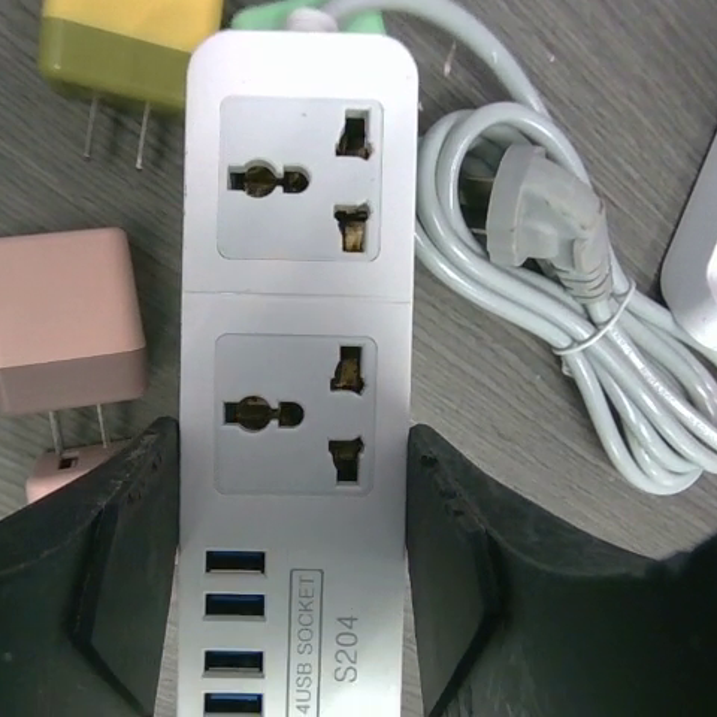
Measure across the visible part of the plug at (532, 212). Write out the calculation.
Actual size ≈ 4.0 cm
Edge pixels: (489, 194), (609, 245)
Size in pixels = √((609 - 489)² + (245 - 194)²) = 130 px
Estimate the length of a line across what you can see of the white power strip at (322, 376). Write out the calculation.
Actual size ≈ 4.7 cm
Edge pixels: (182, 373), (409, 378)
Size in pixels = √((409 - 182)² + (378 - 373)²) = 227 px
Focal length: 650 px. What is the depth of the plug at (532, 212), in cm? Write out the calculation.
Distance from the camera = focal length · actual size / size in pixels = 650 · 4.0 / 130 = 20.0 cm
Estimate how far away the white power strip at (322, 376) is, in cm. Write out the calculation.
Distance from the camera = focal length · actual size / size in pixels = 650 · 4.7 / 227 = 13.5 cm
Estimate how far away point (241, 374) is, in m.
0.133
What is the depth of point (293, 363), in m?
0.133
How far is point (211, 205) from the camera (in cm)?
13.0
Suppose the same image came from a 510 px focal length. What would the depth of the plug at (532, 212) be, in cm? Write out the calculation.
Distance from the camera = focal length · actual size / size in pixels = 510 · 4.0 / 130 = 15.7 cm
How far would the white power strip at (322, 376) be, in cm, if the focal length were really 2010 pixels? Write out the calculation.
Distance from the camera = focal length · actual size / size in pixels = 2010 · 4.7 / 227 = 41.6 cm
